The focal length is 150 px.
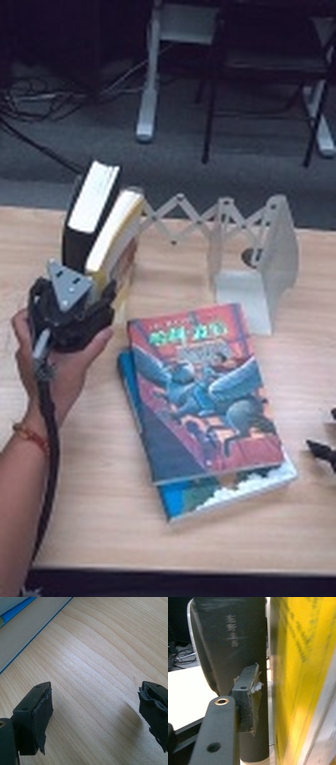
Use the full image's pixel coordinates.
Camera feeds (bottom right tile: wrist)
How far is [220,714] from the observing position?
69mm

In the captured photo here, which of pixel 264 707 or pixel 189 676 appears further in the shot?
pixel 189 676

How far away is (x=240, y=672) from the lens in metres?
0.11

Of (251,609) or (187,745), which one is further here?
(251,609)

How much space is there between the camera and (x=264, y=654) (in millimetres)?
107

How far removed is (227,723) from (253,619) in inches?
2.58

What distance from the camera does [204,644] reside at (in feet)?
0.34

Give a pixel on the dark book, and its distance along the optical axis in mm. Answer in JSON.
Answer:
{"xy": [230, 639], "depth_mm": 102}

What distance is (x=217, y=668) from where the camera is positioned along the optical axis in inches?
4.58

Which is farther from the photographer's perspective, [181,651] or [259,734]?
[181,651]

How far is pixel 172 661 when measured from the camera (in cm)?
151.1

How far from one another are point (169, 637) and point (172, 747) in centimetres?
192.2

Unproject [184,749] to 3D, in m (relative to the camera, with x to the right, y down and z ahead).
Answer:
(-0.028, 0.029, 0.068)

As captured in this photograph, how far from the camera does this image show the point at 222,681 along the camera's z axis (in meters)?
0.12

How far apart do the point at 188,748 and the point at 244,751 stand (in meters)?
0.12

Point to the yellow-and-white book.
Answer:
(311, 649)

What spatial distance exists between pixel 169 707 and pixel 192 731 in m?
0.24

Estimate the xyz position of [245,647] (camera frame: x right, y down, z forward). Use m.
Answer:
(-0.004, -0.023, 0.107)

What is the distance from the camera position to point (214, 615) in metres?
0.09
